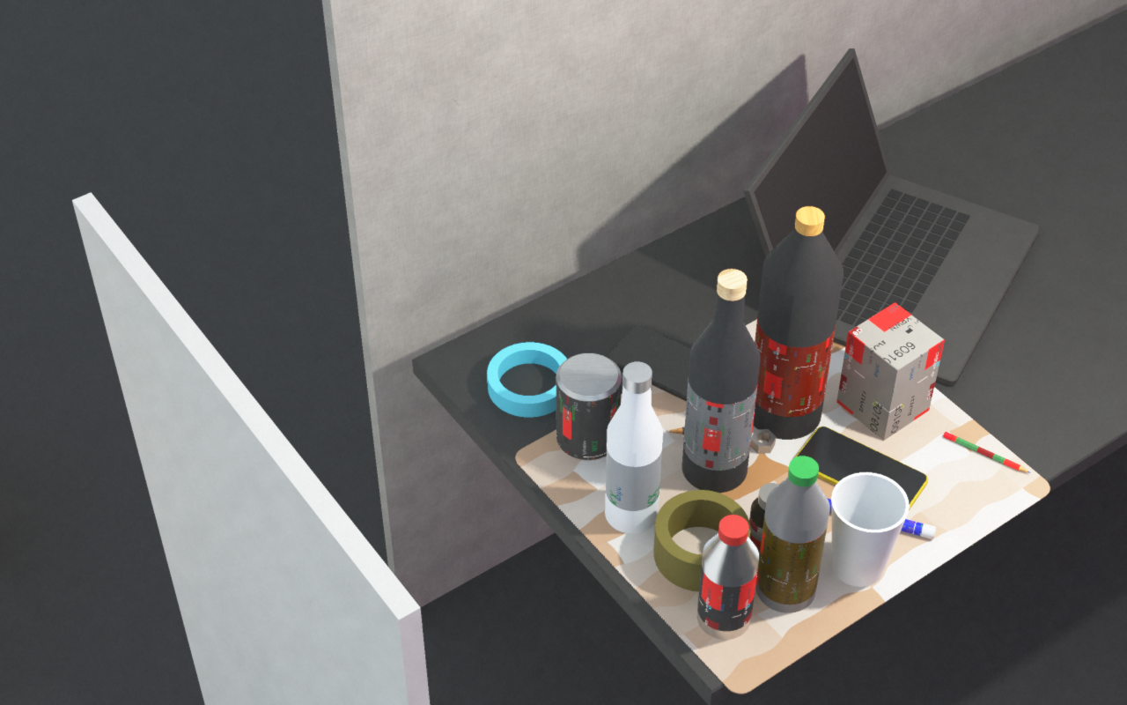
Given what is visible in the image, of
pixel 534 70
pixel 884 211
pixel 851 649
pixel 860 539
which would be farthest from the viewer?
pixel 851 649

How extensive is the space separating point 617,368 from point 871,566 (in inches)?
14.11

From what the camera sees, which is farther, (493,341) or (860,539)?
(493,341)

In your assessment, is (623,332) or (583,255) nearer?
(623,332)

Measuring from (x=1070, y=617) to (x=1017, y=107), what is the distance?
2.545 ft

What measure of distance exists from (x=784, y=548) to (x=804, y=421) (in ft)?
0.872

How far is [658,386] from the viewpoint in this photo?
7.013ft

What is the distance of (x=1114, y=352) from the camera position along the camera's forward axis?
2184 millimetres

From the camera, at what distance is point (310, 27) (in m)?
3.734

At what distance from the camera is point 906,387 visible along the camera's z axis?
2.036 m

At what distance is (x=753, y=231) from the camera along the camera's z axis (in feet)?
7.672

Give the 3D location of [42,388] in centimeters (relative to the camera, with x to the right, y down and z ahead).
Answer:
(-88.4, 6.1, 301.7)

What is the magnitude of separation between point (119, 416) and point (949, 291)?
1443mm

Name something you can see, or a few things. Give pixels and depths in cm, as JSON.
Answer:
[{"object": "bottle", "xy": [727, 580], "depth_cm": 181.4}, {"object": "phone", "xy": [858, 458], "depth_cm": 205.3}]

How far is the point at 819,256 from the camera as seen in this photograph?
190.5cm

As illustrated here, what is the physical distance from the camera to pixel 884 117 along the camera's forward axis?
2.645 m

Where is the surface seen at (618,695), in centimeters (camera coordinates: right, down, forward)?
(8.0, 50.0, 259.2)

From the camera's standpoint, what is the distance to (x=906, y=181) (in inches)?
93.96
